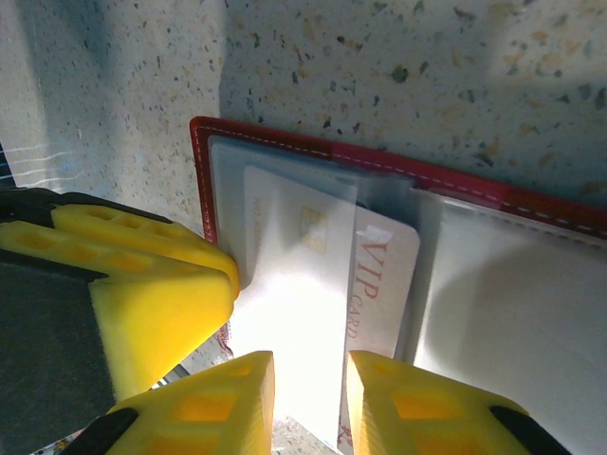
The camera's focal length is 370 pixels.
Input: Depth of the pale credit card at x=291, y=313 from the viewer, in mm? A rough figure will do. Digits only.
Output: 114
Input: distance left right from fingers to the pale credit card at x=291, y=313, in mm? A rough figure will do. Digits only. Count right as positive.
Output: -6
